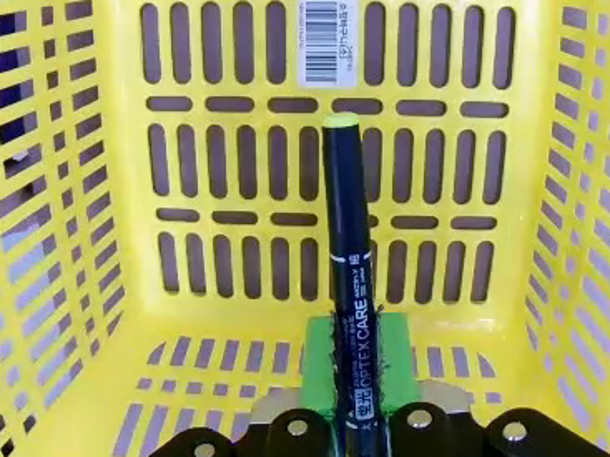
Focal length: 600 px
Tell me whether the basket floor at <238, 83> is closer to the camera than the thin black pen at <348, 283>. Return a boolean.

false

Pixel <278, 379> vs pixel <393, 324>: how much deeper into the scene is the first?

12.3 cm more distance.

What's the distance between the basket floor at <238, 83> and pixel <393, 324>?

roughly 14.6 cm

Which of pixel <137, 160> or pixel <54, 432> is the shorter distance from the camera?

Pixel <54, 432> is the nearer one.

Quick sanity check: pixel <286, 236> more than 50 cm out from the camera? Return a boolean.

false

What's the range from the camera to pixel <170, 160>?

Close to 26.9 cm.

